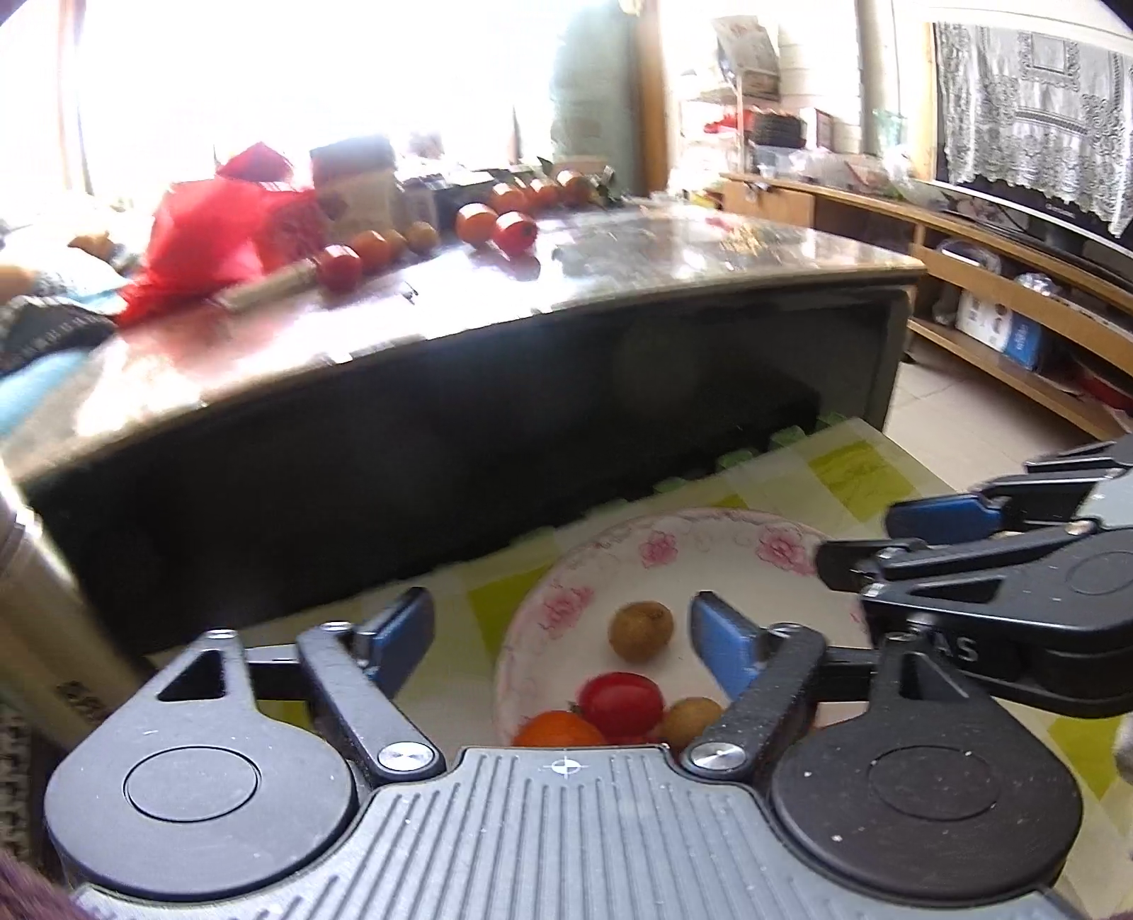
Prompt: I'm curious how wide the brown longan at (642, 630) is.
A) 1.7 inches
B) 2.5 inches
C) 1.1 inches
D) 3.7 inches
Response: C

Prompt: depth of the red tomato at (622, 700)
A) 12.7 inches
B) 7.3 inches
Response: B

